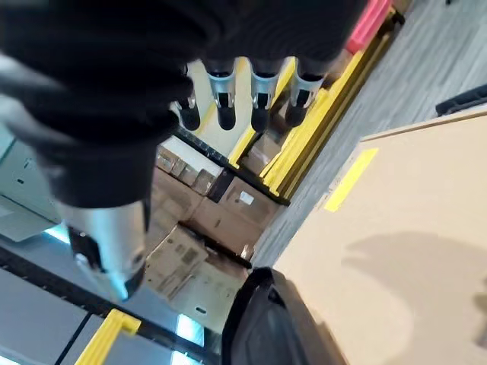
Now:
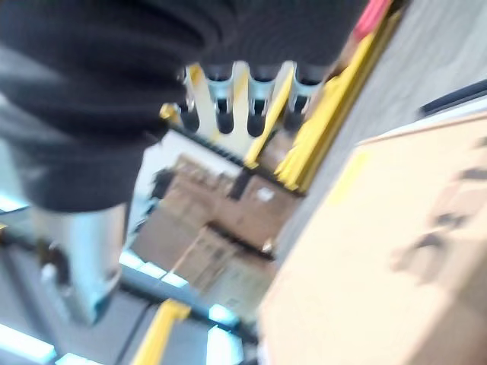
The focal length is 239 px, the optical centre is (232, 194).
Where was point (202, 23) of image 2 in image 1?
on the gripper
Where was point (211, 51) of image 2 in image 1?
on the gripper
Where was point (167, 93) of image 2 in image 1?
on the gripper
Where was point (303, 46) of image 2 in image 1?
on the gripper
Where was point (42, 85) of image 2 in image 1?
on the gripper
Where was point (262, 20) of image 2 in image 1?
on the gripper
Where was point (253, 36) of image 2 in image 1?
on the gripper
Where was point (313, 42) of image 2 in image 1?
on the gripper
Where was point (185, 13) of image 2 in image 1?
on the gripper
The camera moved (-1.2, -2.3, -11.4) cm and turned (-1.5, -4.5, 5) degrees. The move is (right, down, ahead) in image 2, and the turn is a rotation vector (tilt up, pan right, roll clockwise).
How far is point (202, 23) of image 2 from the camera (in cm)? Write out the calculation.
Same point in image 1: it moves with the camera, so can't triangulate
Depth by eye ≈ 7.4 cm
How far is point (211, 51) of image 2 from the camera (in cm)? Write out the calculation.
Same point in image 1: it moves with the camera, so can't triangulate
Depth by eye ≈ 7.7 cm
